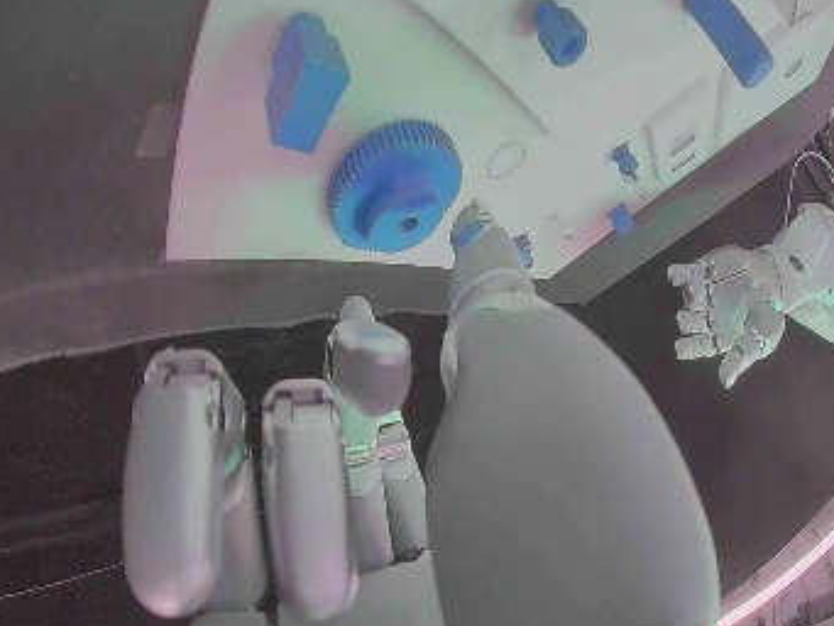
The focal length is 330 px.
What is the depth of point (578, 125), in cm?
14.3
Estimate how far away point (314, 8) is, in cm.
6.5
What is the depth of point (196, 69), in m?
0.061
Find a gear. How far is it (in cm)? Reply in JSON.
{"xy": [390, 182], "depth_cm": 12.4}
